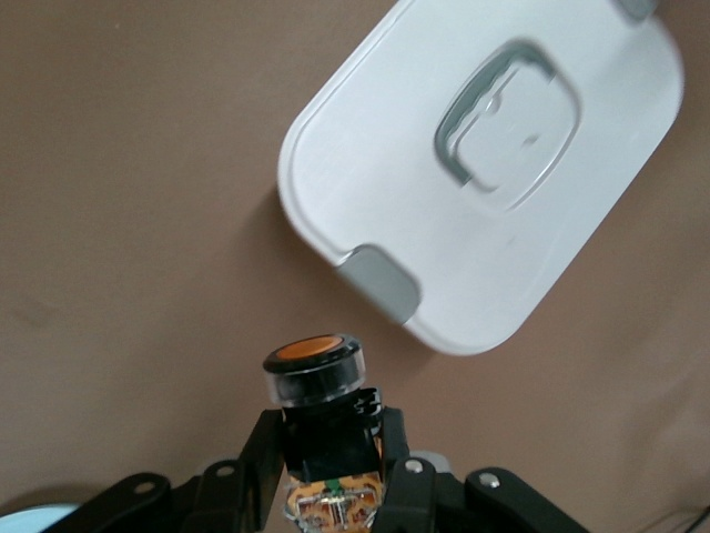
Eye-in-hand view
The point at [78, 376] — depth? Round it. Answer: 40cm
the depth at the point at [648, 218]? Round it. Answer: 56cm
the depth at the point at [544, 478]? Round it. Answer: 56cm
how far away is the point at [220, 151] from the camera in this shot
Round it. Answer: 42cm
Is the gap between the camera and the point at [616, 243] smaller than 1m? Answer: yes
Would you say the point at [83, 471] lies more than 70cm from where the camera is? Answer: no
